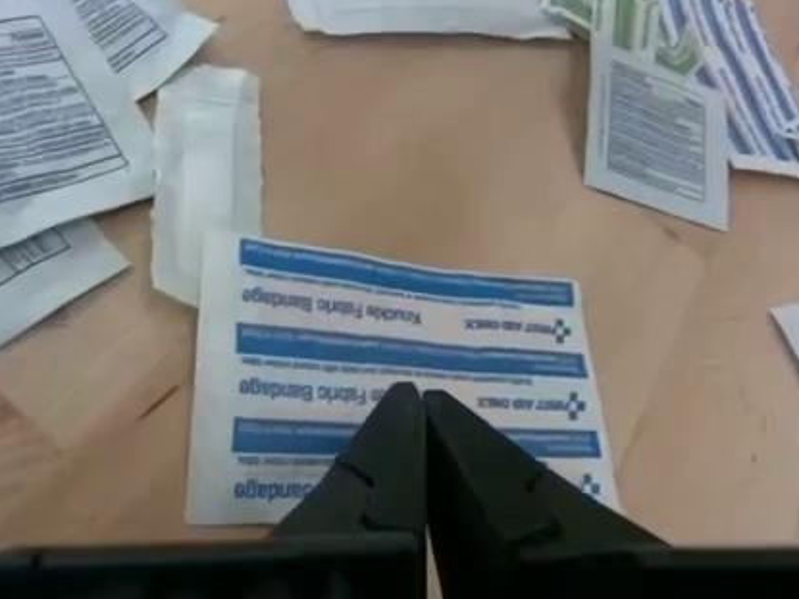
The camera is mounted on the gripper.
(1) How far forward must the end effector still travel before its fingertips draw even with the blue-striped bandage packet? Use mm. Answer in JSON.
Solution: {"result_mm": 17}
(2) Relative to the gripper, how far over to the left or right is the blue-striped bandage packet? Use mm. Answer in JSON. Positive means left.
Solution: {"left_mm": 5}
